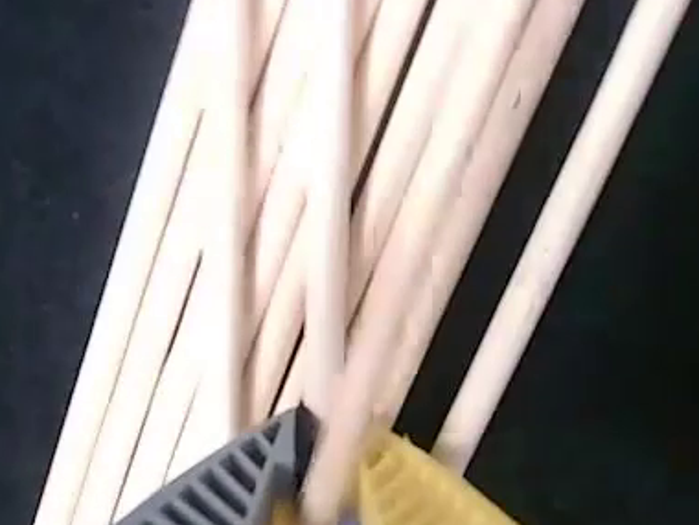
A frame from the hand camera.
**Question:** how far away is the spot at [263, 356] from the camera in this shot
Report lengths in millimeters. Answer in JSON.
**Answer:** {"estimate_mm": 152}

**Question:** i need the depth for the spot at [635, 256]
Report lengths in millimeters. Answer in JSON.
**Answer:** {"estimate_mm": 133}

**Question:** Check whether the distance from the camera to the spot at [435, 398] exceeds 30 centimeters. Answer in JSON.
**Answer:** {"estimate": false}

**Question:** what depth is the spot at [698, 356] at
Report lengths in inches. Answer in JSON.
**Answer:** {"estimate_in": 5.3}

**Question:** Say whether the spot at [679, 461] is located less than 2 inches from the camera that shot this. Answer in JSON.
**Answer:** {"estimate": false}

